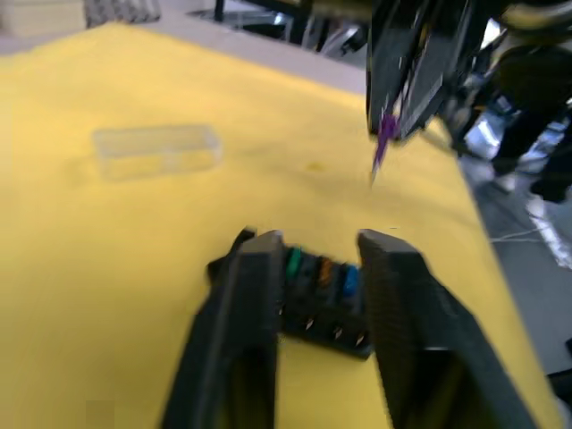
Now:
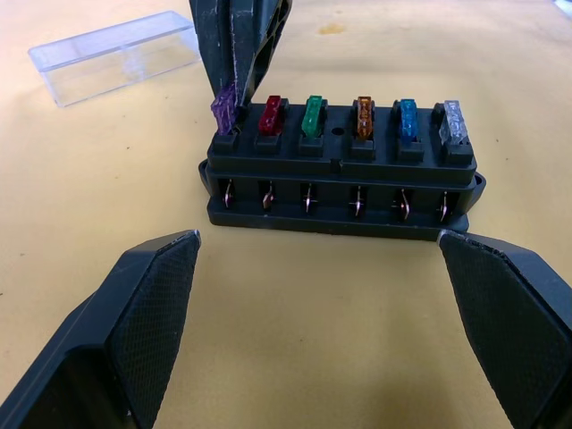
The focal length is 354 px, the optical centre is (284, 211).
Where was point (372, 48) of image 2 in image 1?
[340, 192]
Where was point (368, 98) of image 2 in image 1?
[330, 253]
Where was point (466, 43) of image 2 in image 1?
[404, 205]
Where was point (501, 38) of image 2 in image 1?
[427, 207]
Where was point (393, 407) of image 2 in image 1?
out of view
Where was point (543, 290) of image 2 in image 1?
on the gripper
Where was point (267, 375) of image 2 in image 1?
out of view
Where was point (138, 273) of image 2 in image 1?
on the gripper
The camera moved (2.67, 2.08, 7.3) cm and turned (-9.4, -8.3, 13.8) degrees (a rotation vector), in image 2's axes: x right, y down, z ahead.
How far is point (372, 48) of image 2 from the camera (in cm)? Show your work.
Same point in image 1: (340, 192)
Lens distortion: small
Without the rotation = (340, 192) rotated by (9.4, 8.3, -13.8) degrees = (382, 111)
Parallax in y = 111 - 48 = 63 px
Pixels from centre = 111 - 211 = -100 px
Depth = (focal length * move down - pixels from centre * move ahead) / parallax = (354 * 2.08 - (-100) * 7.3) / 63 = (736.32 - (-730)) / 63 = 1466.32 / 63 = 23.3 cm
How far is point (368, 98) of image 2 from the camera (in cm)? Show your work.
Same point in image 1: (330, 253)
Lens distortion: small
Without the rotation = (330, 253) rotated by (9.4, 8.3, -13.8) degrees = (385, 177)
Parallax in y = 177 - 98 = 79 px
Pixels from centre = 177 - 211 = -34 px
Depth = (focal length * move down - pixels from centre * move ahead) / parallax = (354 * 2.08 - (-34) * 7.3) / 79 = (736.32 - (-248.2)) / 79 = 984.52 / 79 = 12.5 cm
